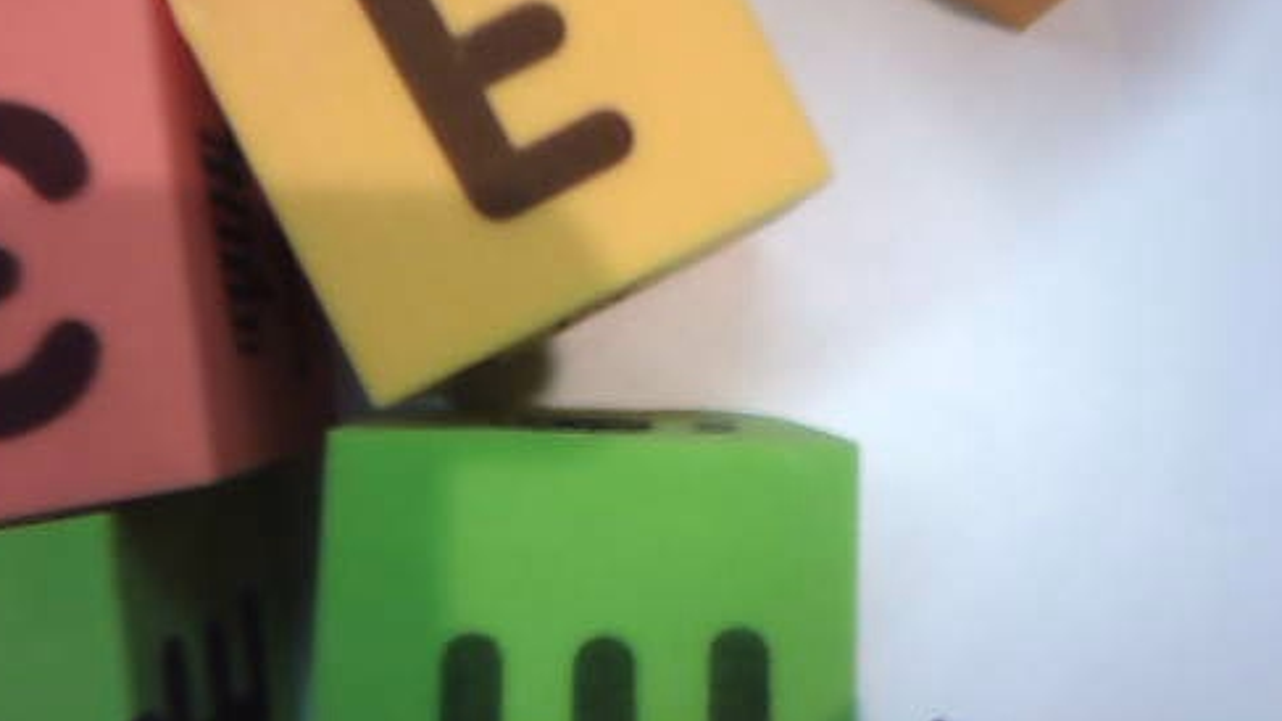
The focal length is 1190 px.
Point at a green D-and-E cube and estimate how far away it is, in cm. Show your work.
Pixel: (580, 690)
Opposite edges: (317, 664), (851, 664)
Span in pixels = 851 - 317 = 534 px
Physical span ≈ 5.0 cm
Distance from the camera = focal length · physical span / span in pixels = 1190 · 5.0 / 534 = 11.1 cm
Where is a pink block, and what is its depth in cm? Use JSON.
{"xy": [53, 317], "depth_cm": 11.1}
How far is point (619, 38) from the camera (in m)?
0.12
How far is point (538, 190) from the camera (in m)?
0.11
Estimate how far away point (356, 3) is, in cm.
11.5
